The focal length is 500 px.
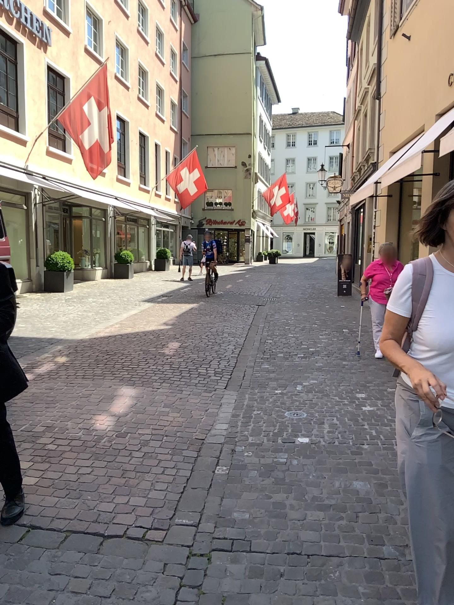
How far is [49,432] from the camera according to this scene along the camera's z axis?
390 centimetres

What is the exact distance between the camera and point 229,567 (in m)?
2.40

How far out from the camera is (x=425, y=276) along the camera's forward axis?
5.82 ft

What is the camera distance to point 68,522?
272 centimetres

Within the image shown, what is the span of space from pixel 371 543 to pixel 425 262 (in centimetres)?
156

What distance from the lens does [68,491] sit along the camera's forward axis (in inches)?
119

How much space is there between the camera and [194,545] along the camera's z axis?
256 centimetres

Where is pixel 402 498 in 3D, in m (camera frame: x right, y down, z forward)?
(1.02, 1.16, 2.95)

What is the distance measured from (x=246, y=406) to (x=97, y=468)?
170 centimetres

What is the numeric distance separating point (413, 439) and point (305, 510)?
1331mm

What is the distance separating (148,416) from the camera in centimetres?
439

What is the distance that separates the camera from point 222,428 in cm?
418

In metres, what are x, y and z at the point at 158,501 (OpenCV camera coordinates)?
(-0.41, 1.18, 2.98)

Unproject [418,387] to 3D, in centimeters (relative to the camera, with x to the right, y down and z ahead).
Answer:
(62, 28, 165)

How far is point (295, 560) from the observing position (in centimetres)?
244

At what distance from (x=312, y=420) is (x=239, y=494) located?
139 centimetres
